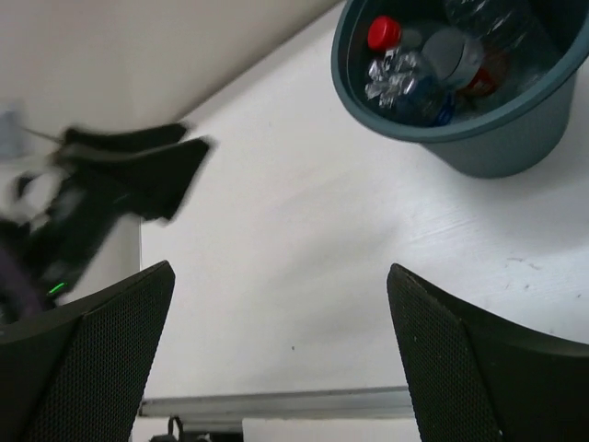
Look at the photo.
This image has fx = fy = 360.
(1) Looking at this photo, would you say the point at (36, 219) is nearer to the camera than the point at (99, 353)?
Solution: No.
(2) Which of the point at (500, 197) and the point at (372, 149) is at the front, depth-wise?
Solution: The point at (500, 197).
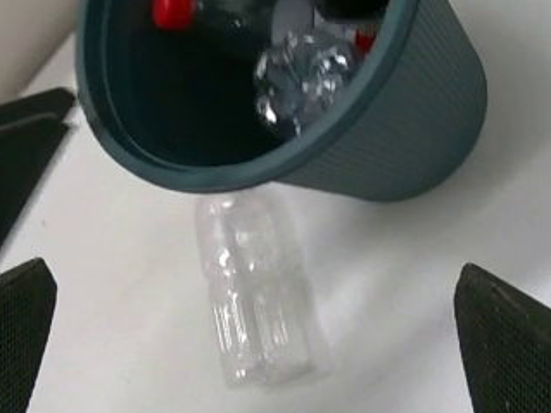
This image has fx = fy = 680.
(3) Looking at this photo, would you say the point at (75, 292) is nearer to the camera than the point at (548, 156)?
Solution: No.
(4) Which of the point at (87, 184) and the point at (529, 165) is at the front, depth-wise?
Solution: The point at (529, 165).
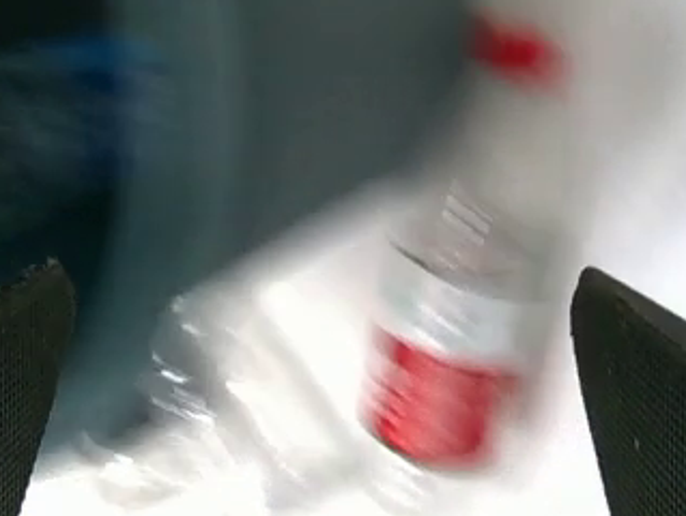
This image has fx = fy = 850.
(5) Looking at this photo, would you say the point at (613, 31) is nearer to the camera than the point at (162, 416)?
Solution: Yes.
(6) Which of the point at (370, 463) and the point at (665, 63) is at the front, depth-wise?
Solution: The point at (665, 63).
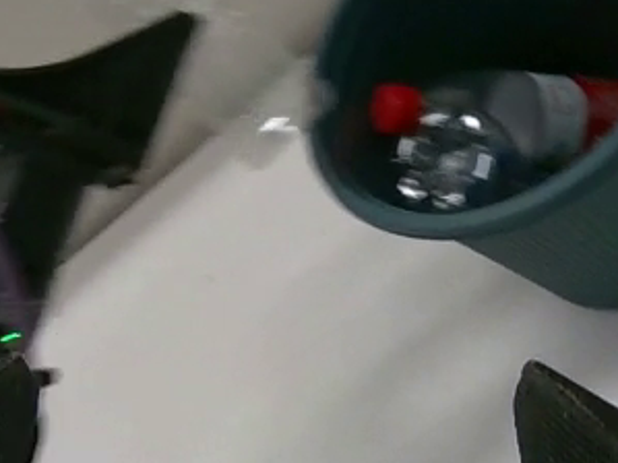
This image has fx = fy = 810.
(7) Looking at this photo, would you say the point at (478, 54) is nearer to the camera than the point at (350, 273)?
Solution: Yes.
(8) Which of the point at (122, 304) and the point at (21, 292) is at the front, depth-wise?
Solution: The point at (21, 292).
